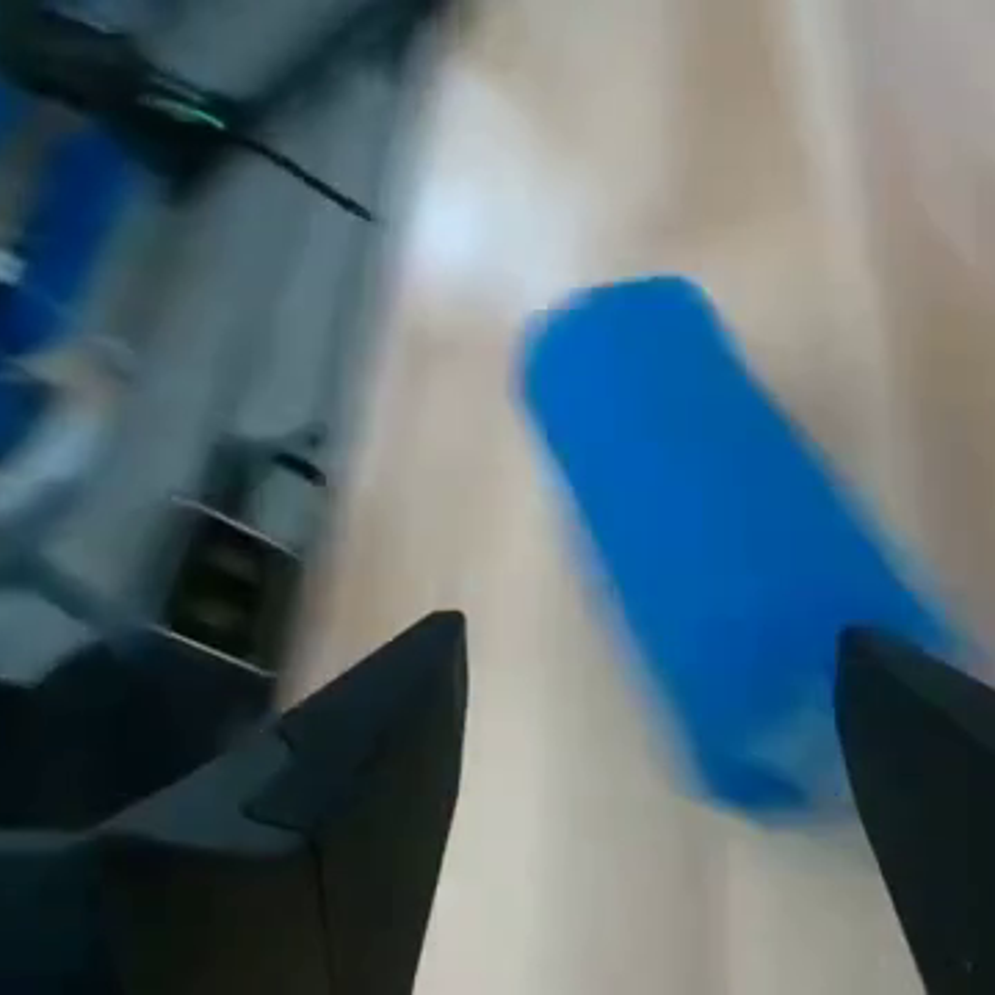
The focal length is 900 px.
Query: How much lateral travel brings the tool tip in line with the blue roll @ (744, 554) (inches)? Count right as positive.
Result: 0.7
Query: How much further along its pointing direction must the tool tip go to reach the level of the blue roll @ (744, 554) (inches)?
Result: 1.5
